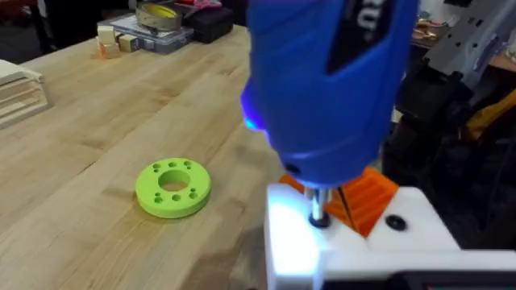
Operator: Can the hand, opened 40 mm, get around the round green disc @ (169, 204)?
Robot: No.
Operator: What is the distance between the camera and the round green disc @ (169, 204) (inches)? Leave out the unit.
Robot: 12.9
